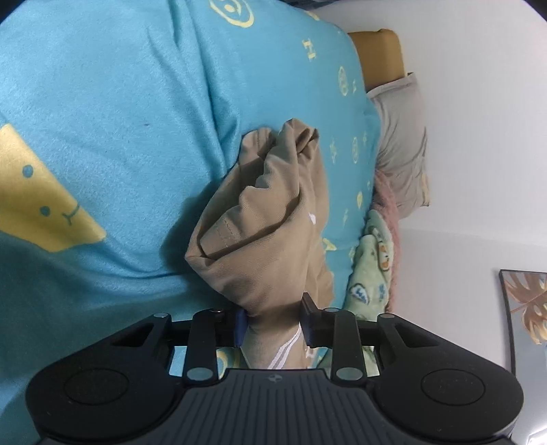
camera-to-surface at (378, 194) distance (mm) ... 1007
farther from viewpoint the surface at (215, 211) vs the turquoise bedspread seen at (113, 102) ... surface at (215, 211)
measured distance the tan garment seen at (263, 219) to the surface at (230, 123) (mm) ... 96
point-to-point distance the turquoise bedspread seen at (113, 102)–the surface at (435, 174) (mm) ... 1405
